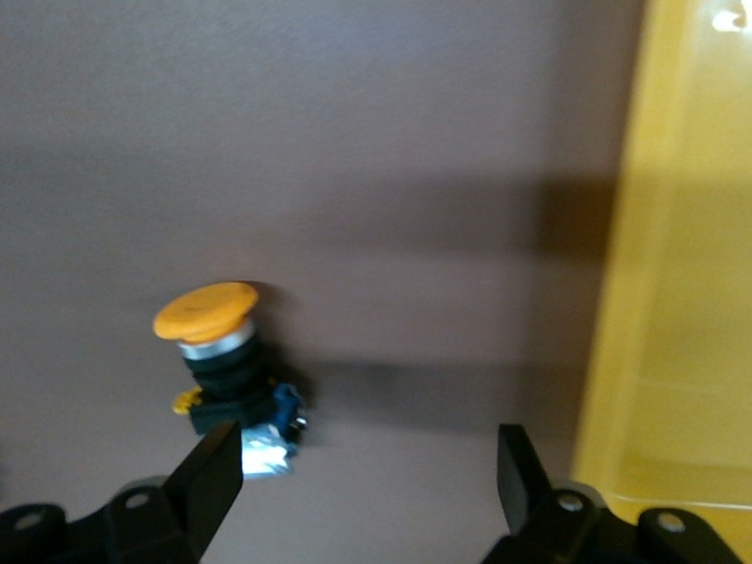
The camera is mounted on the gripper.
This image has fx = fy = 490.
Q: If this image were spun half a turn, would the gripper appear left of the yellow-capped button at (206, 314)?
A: yes
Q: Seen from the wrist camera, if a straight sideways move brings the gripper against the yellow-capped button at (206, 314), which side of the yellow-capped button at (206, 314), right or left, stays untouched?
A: left
